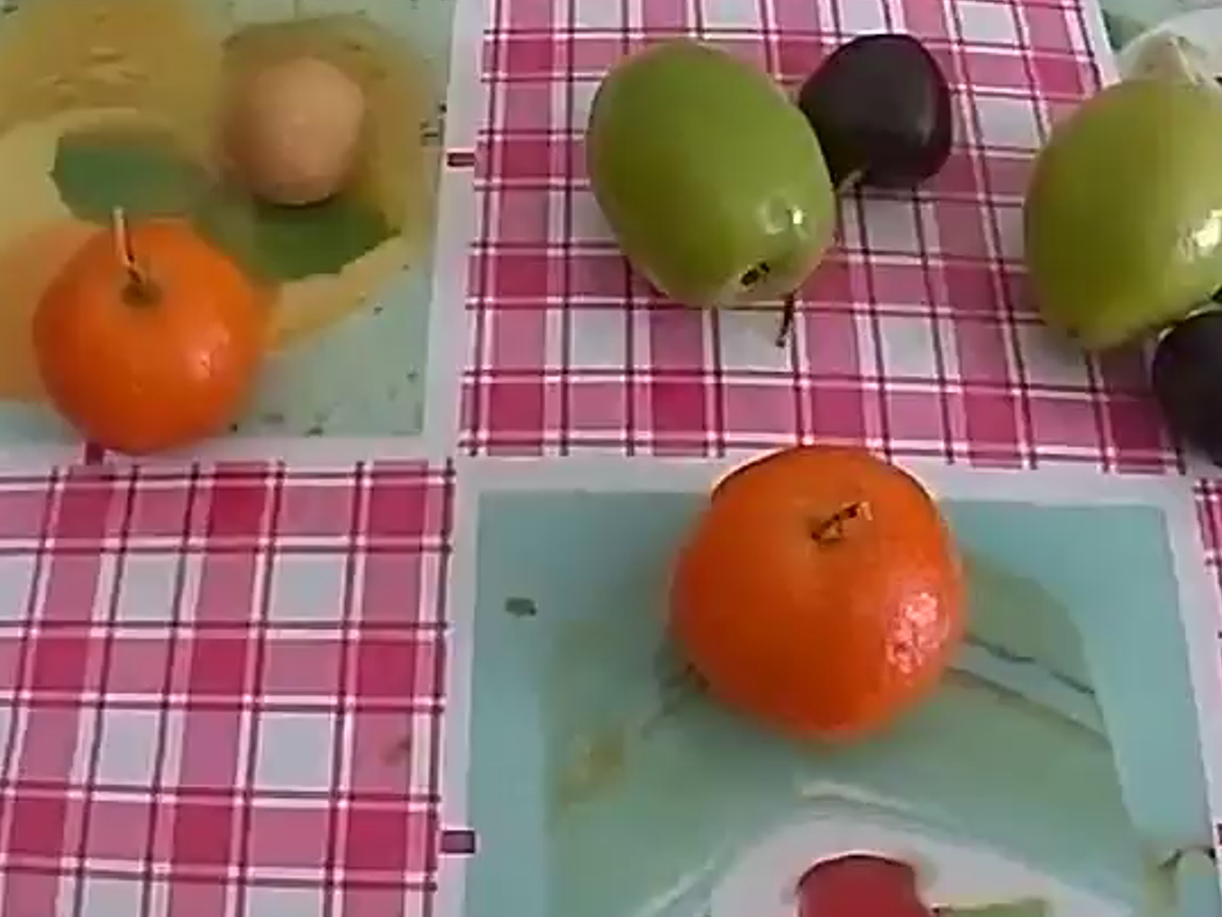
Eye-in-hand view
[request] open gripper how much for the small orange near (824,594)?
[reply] 3.8 centimeters
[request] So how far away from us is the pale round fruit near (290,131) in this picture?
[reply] 22.1 centimeters
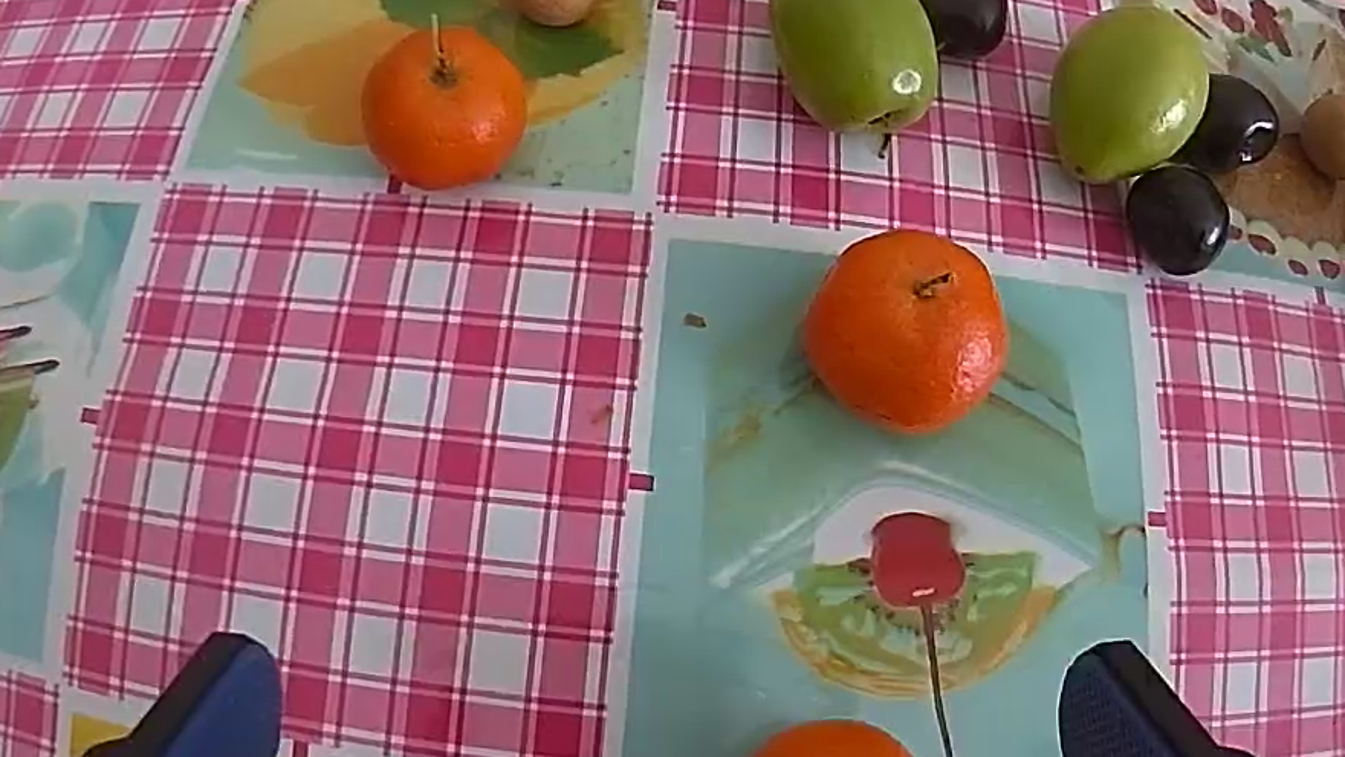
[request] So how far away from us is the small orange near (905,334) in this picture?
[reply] 16.7 centimeters
